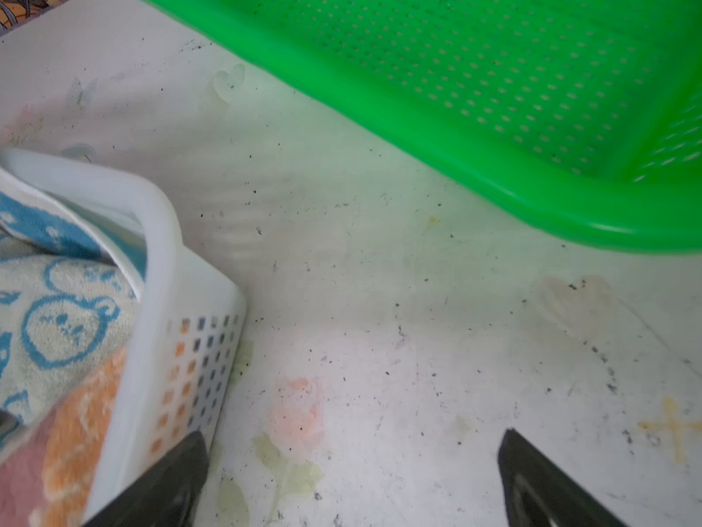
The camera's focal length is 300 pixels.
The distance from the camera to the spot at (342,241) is 202 mm.
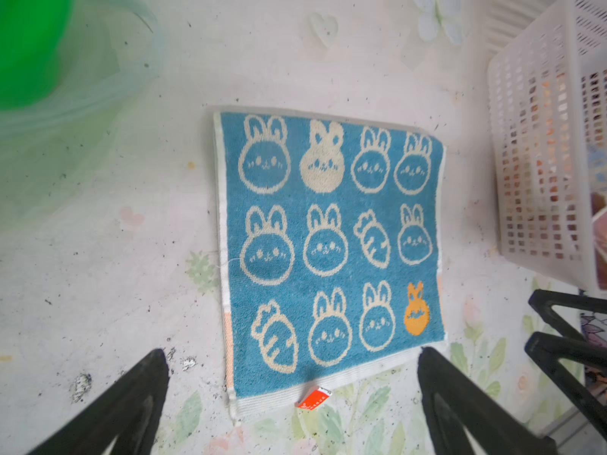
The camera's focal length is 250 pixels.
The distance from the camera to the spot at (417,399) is 318 mm.
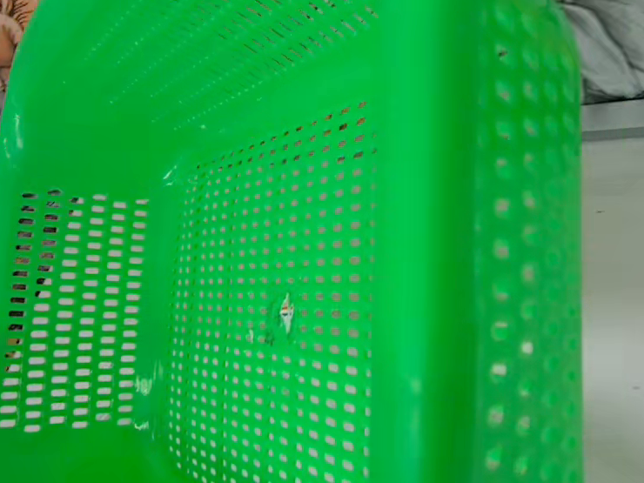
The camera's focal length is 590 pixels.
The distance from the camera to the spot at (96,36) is 260 mm.
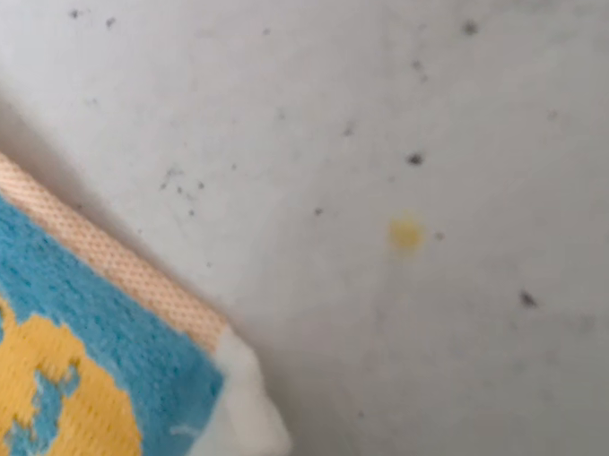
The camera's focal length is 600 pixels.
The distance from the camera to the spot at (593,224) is 80 mm.
